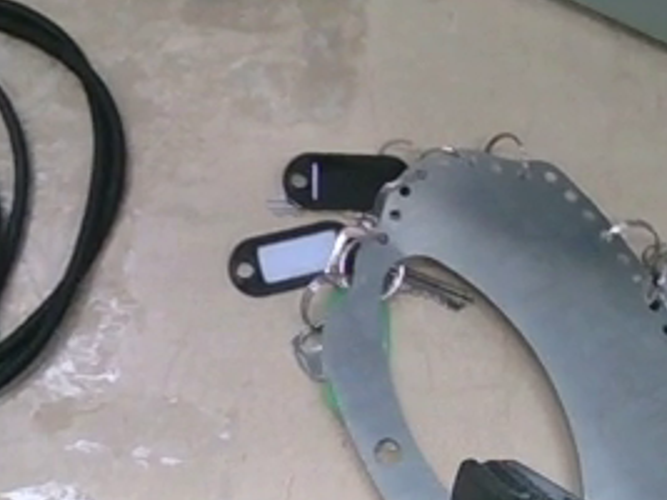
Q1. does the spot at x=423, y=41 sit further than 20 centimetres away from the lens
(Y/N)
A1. Y

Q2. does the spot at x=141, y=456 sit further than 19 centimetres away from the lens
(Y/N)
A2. Y

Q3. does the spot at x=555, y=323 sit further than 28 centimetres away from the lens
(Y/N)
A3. Y

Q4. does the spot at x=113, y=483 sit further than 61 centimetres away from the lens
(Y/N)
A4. N

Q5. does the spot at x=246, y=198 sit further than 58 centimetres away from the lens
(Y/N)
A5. N

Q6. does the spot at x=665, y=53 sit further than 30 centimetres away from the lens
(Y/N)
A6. Y

